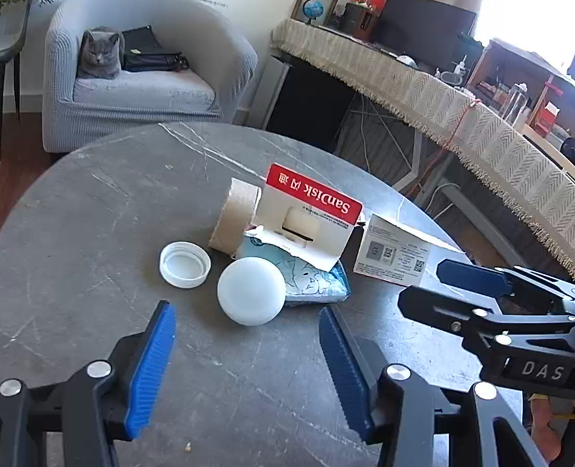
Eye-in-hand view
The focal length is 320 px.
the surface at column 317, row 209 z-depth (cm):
23
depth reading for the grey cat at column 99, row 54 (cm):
69
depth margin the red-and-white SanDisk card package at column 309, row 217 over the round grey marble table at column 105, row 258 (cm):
6
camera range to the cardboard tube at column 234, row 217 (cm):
19
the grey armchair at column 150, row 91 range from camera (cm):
85
